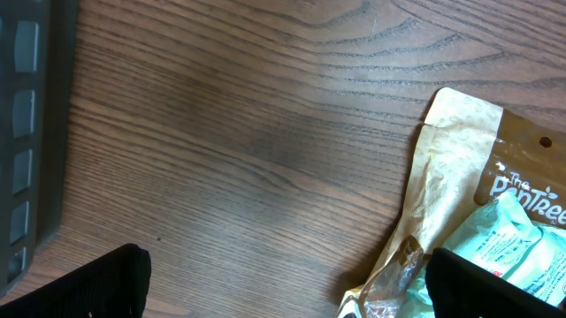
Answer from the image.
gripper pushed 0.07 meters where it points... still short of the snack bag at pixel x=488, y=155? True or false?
True.
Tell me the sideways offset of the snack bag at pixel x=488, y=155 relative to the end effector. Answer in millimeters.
Close to 136 millimeters right.
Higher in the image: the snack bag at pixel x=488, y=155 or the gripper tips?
In the image, the snack bag at pixel x=488, y=155 appears higher than the gripper tips.
